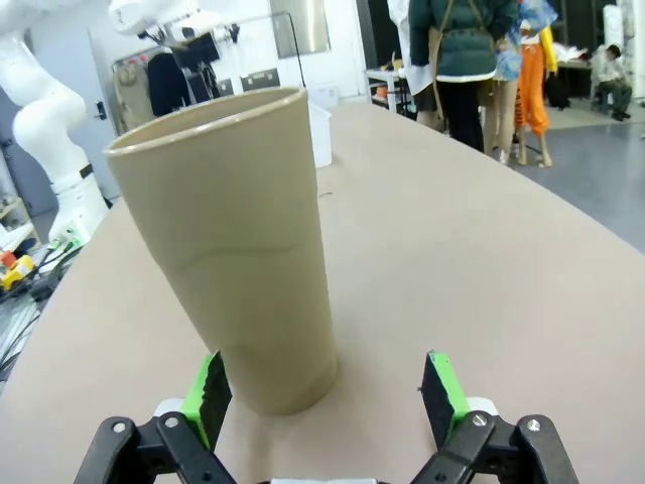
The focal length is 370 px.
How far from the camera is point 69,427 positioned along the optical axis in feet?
0.642

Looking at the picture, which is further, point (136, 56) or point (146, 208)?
point (136, 56)

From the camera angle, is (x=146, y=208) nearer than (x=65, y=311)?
Yes

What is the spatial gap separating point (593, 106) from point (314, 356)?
609.5 centimetres

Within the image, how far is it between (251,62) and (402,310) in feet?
13.038

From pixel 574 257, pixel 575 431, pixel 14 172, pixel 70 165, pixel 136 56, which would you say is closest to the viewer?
pixel 575 431

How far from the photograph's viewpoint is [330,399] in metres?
0.200

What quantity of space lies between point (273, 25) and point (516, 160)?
2.785 meters

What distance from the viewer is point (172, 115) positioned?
163mm

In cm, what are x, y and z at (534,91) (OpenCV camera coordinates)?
(156.1, -121.4, 220.0)

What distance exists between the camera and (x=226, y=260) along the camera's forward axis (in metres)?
0.130

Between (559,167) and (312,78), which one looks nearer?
(559,167)

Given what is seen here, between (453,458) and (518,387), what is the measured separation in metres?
0.132

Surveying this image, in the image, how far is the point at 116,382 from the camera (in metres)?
0.231

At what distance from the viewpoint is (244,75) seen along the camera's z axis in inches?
140.71

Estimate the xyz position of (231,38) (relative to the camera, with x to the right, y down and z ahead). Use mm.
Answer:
(-179, -417, 603)

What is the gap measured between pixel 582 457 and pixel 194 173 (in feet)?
0.709

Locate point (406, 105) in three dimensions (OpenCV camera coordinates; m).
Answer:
(0.685, -1.241, 2.803)

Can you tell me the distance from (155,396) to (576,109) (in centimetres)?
567.7

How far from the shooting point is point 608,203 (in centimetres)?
192.1

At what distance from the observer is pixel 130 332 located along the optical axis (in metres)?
0.279

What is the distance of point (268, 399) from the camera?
18.3cm

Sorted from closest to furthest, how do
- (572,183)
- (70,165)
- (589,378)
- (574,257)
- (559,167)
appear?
(589,378), (574,257), (70,165), (572,183), (559,167)
